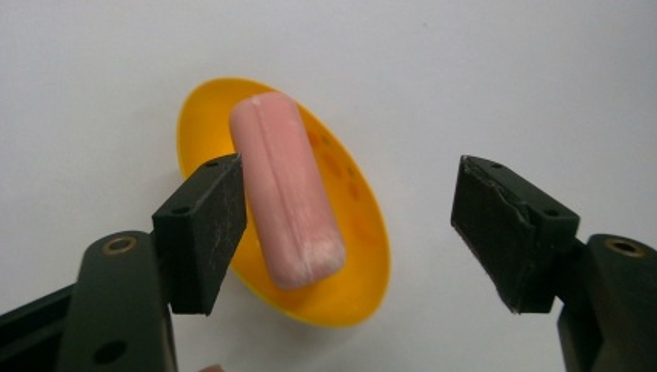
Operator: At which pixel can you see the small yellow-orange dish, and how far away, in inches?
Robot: 352,233, 6.6 in
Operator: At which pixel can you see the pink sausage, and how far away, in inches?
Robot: 287,202, 5.1 in
